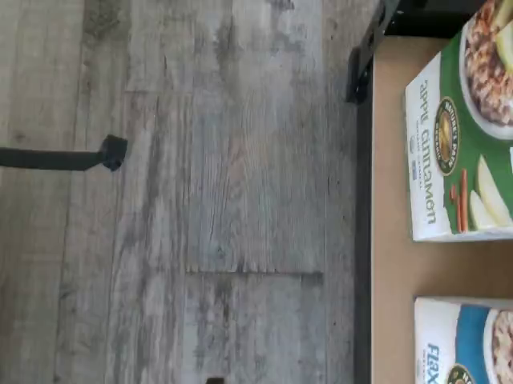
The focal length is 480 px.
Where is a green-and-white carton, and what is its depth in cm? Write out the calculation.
Location: (458, 102)
Edge pixels: (458, 34), (458, 240)
Size in pixels = 240 - 34 = 206 px
Actual size ≈ 12.8 cm
Depth = focal length × actual size / size in pixels = 480 × 12.8 / 206 = 29.8 cm
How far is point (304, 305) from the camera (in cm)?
45.4
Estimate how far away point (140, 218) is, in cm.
46.6
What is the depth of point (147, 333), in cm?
44.9
